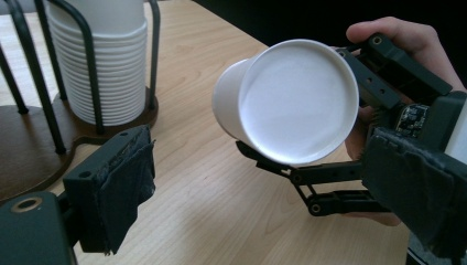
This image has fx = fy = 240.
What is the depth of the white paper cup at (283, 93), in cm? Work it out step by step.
Physical span ≈ 5.2 cm
Opposite edges: (264, 52), (314, 160)
Apparent span = √((314 − 264)² + (160 − 52)²) = 119 px
Distance = focal length × physical span / apparent span = 240 × 5.2 / 119 = 10.5 cm
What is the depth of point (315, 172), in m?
0.154
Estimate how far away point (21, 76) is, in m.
0.276
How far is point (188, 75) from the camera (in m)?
0.369
